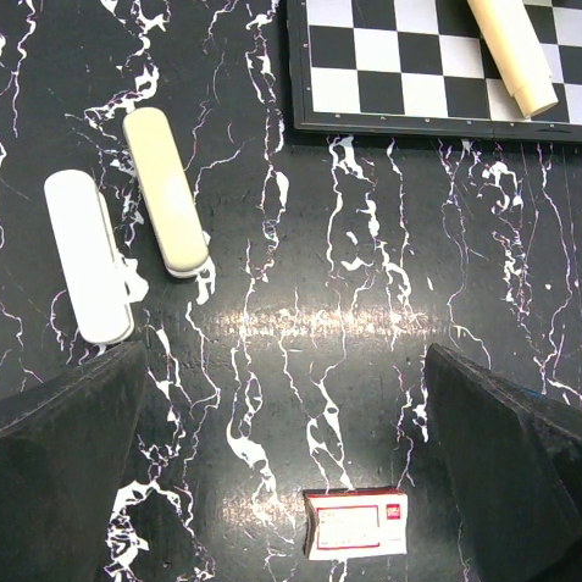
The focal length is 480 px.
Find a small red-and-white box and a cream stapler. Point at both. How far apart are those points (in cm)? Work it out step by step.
Small red-and-white box: at (358, 522), depth ≈ 31.5 cm
Cream stapler: at (166, 189), depth ≈ 29.5 cm
Difference across the image ≈ 24.7 cm
Depth difference = 31.5 - 29.5 = 2.0 cm
Straight-line distance = sqrt(difference across the image^2 + depth difference^2) = sqrt(24.7^2 + 2.0^2) = 24.8 cm
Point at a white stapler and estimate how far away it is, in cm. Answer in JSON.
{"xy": [87, 256], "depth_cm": 28.0}
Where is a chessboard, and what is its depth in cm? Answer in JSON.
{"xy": [398, 73], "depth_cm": 36.5}
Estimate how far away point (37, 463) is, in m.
0.09
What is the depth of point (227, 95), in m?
0.36
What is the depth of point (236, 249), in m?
0.34
